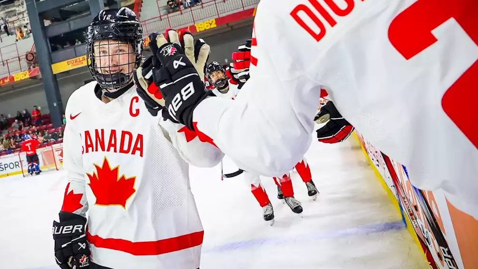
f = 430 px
Input: between the black hockey helmet at <108, 50> and the black bauer glove at <180, 74> which is further from camera
Output: The black hockey helmet, it's more distant.
Input: Say the depth of the white hockey jersey at <133, 184>. Answer in feet.
Output: Roughly 5.5 ft from the viewpoint.
Input: Can you tell how far the spot at pixel <386, 68> is from the camera? Answer in feet.
Output: Roughly 2.8 ft from the viewpoint.
Input: If I'm looking through this camera, how far away is the spot at pixel <104, 75>? Answer in feet.
Output: Maybe 5.8 ft.
Input: Please report the distance between the lens and the spot at pixel <461, 107>. Answer in feet.
Output: I'd say 2.7 ft.
Input: The spot at pixel <464, 180> — depth? Answer in feet.
Output: It's about 2.8 ft away.
